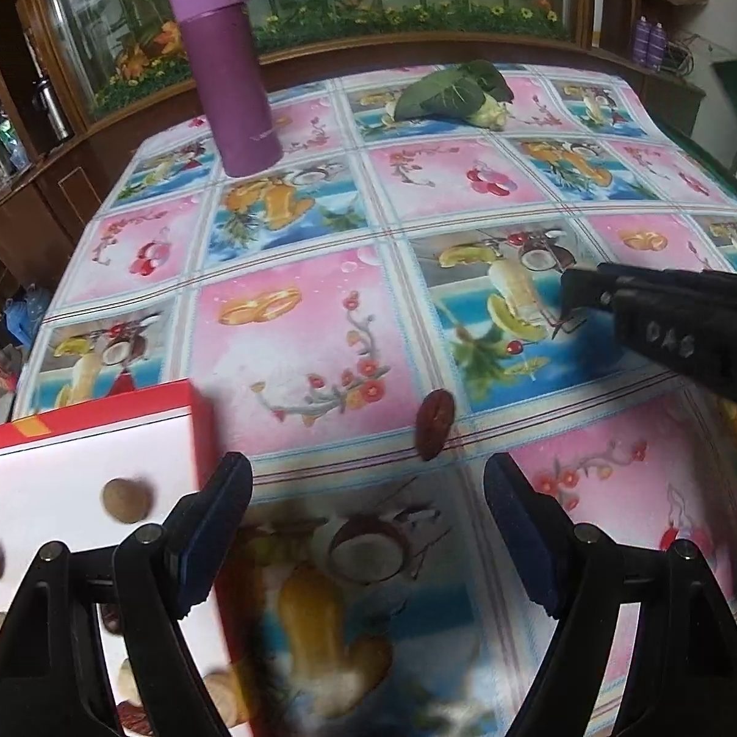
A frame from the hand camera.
Q1. If a tool must reach the upright purple flask from the side facing the reddish-brown date, is that left or right, from the camera's view?
A1. Right.

Q2. With zero at the image's left edge, would a horizontal ruler reading at the reddish-brown date exceed one at the upright purple flask?
A2. Yes.

Q3. Suppose someone stood far beyond both objects, looking straight back toward the camera. Which would be farther from them, the upright purple flask or the reddish-brown date?
A3. The reddish-brown date.

